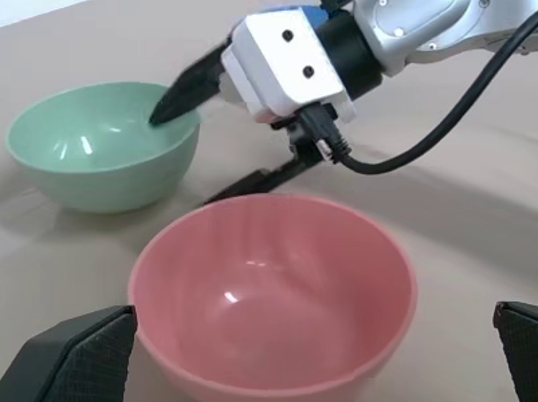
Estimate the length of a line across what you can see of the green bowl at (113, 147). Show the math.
Real span ≈ 12.2 cm
Edges: (7, 147), (195, 147)
Span in pixels = 195 − 7 = 188 px
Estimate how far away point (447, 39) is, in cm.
26.7
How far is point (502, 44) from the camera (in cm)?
26.6
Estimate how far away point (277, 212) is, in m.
0.301
